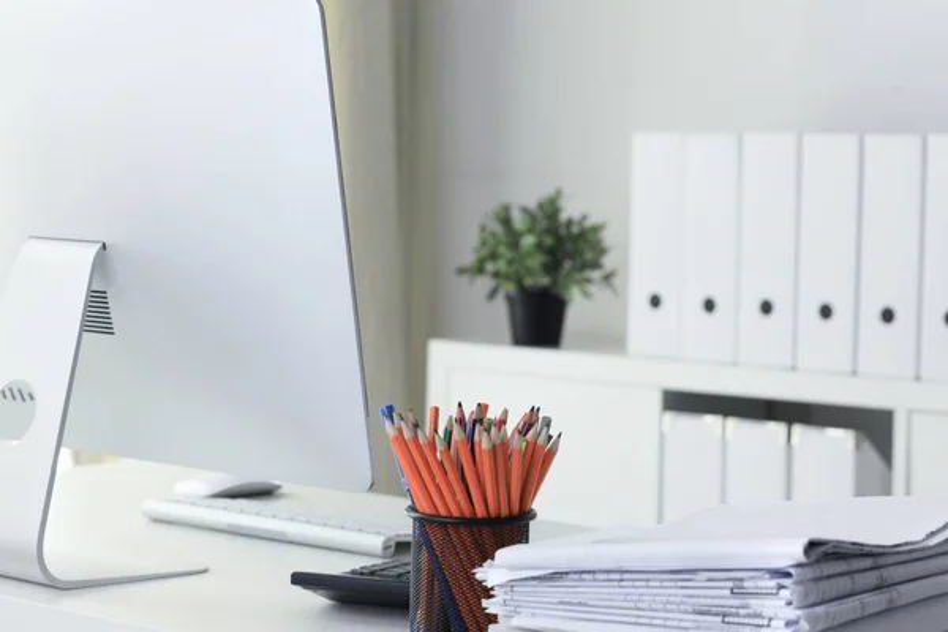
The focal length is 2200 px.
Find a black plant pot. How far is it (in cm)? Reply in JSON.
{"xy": [536, 316], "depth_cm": 330.2}
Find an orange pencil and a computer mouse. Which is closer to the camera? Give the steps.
Orange pencil: at (470, 471), depth ≈ 161.9 cm
Computer mouse: at (225, 487), depth ≈ 218.0 cm
Compare the depths: 161.9 < 218.0
Closer to the camera: orange pencil
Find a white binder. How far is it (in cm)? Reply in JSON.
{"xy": [888, 255], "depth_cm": 289.5}
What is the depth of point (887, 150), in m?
2.885
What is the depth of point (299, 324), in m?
1.828
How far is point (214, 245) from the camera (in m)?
1.849
